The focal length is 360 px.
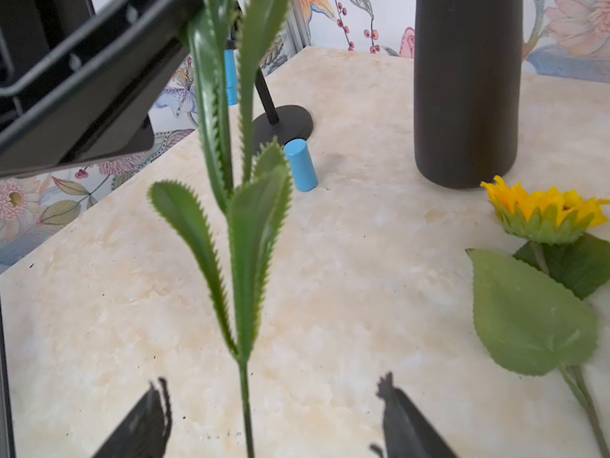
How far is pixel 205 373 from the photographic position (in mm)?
341

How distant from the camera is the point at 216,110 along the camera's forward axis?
0.077 meters

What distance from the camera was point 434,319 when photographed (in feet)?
1.044

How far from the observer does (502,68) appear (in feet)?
1.004

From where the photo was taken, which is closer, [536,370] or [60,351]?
[536,370]

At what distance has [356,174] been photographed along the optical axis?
45.9 centimetres

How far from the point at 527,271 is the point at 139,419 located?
0.282 m

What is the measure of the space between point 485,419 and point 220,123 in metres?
0.274

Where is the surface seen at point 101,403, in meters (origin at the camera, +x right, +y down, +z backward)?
(-0.202, 0.160, -0.349)

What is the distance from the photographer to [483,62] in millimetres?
300

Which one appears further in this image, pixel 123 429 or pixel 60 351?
pixel 60 351

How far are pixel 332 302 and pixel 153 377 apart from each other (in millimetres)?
190

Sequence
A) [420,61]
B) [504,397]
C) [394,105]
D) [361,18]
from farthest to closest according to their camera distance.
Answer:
1. [361,18]
2. [394,105]
3. [420,61]
4. [504,397]

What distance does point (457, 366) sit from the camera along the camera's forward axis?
0.954ft

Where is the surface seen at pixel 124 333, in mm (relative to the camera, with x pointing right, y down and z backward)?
(-206, 109, -399)

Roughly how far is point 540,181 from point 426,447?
1.229 feet

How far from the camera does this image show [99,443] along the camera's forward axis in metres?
0.324

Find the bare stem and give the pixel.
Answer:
(249,431)
